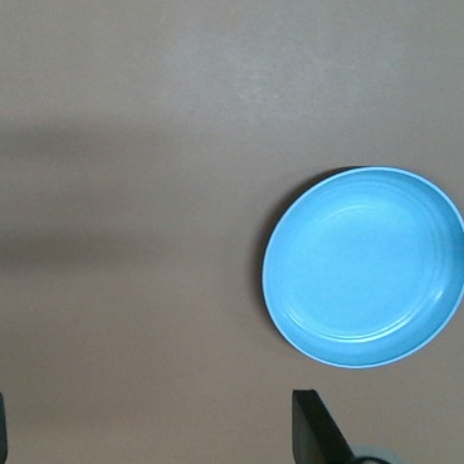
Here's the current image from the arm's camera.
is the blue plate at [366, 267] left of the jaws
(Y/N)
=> N
